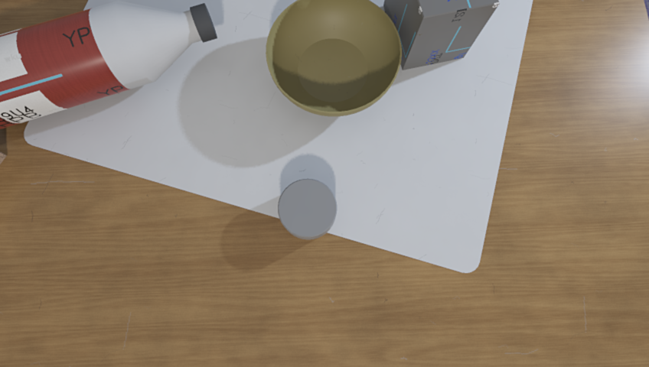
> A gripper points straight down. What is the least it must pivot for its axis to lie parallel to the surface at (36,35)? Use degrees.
80
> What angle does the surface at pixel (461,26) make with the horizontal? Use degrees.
90
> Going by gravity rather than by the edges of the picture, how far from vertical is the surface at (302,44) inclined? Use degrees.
56
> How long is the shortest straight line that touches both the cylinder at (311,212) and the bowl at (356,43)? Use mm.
54
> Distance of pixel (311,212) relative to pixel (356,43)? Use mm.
170
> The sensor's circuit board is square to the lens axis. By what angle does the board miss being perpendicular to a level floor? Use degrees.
77
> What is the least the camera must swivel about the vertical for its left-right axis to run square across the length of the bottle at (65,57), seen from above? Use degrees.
69
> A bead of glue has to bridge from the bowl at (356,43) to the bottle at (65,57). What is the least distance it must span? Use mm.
46
